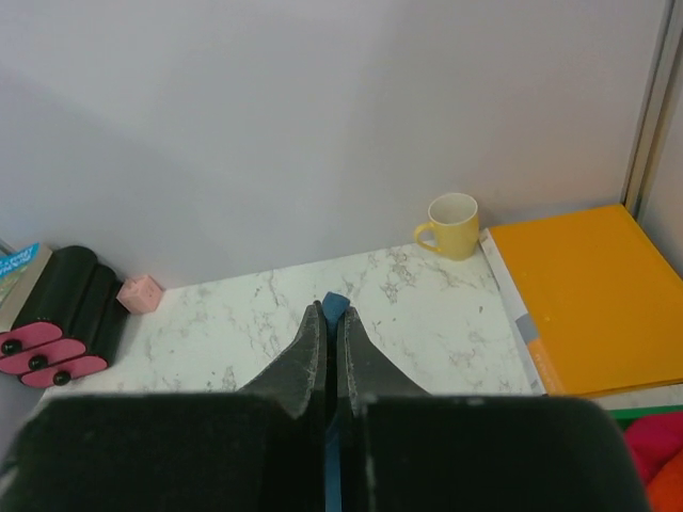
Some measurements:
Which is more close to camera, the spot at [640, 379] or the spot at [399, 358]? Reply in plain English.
The spot at [640, 379] is nearer.

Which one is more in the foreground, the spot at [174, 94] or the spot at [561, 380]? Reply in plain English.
The closer one is the spot at [561, 380].

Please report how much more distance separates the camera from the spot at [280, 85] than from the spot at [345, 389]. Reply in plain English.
20 inches, approximately.

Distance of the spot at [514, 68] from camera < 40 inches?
Yes

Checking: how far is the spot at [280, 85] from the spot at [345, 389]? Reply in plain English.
About 23 inches apart.

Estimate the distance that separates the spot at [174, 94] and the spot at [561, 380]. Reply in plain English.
Approximately 26 inches.

